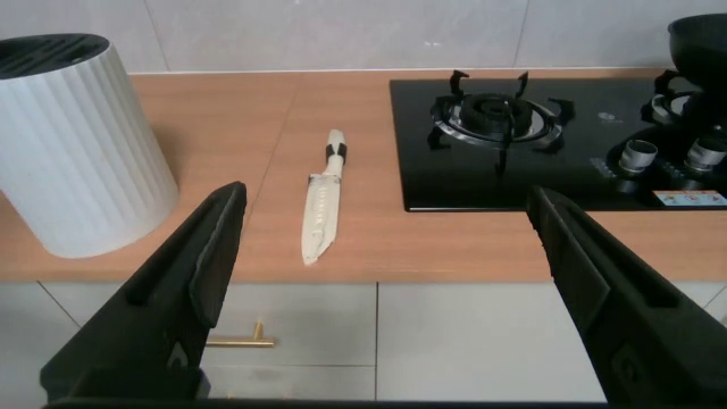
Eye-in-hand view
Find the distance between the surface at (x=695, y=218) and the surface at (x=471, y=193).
About 271 mm.
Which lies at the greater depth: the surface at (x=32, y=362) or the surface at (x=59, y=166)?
The surface at (x=32, y=362).
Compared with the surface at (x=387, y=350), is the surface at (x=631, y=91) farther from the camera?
Yes.
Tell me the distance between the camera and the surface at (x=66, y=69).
About 313 mm.
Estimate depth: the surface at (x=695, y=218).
About 454 mm.
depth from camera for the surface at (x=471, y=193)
About 489 mm.
